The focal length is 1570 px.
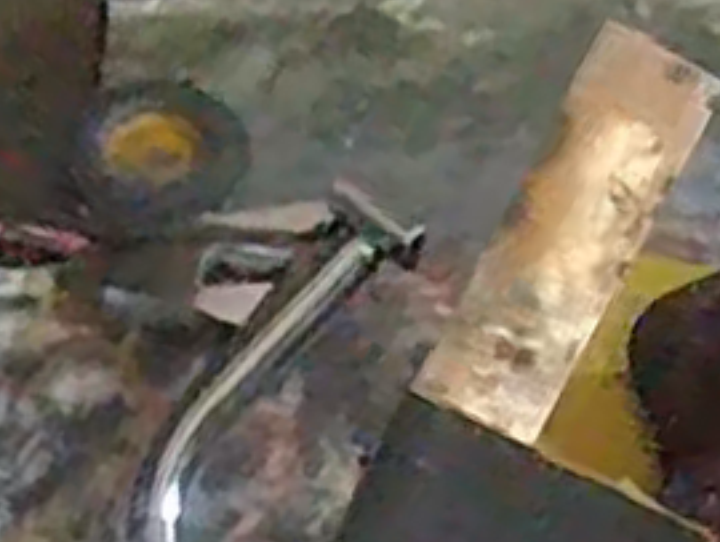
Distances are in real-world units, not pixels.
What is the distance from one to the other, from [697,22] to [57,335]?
1.154 ft

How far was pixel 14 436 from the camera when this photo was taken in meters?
0.649

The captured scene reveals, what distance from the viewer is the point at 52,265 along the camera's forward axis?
693 mm

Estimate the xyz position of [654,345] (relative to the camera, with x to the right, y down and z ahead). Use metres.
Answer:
(0.115, 0.029, 0.606)

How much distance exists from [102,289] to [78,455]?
0.077 meters

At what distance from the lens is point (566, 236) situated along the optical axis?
0.955 feet

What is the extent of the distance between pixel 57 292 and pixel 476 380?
0.417 m

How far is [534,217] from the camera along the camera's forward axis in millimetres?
290

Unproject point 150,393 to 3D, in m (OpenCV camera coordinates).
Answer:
(-0.084, 0.050, 0.645)

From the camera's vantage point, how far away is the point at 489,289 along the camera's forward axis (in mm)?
293

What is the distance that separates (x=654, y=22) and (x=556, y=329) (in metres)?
0.519

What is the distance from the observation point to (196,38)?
792mm

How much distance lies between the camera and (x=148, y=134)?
2.423ft

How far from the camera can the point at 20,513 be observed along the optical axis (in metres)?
0.627

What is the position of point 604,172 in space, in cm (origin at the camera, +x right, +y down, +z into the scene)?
(4.5, -1.8, 28.8)

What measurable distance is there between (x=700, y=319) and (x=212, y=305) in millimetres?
192

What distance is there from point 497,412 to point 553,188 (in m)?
0.044

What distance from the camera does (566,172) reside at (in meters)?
0.288
